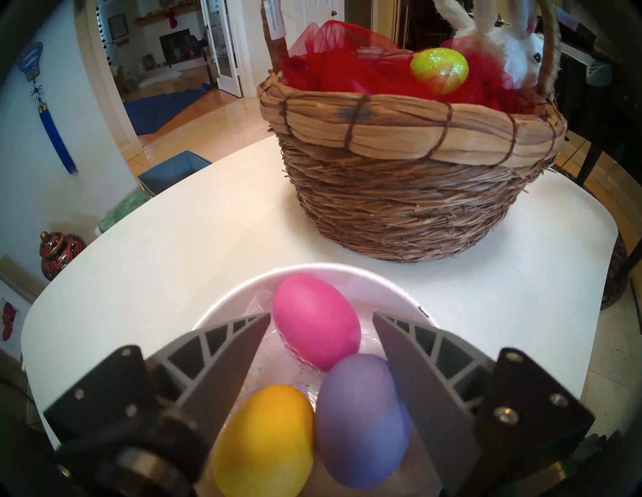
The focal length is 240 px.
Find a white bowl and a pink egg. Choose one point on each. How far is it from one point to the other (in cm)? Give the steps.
White bowl: at (347, 274), depth ≈ 13.7 cm
Pink egg: at (316, 320), depth ≈ 11.4 cm
Offset in the image plane ≈ 2.6 cm
Depth offset = 13.7 - 11.4 = 2.3 cm
Distance = √(offset in the image plane² + depth offset²) = √(2.6² + 2.3²) = 3.5 cm
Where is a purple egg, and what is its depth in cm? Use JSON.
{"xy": [361, 416], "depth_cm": 8.6}
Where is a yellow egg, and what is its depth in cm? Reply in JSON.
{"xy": [264, 441], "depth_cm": 8.6}
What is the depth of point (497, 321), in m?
0.167
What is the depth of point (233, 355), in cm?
8.7
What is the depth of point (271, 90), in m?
0.148
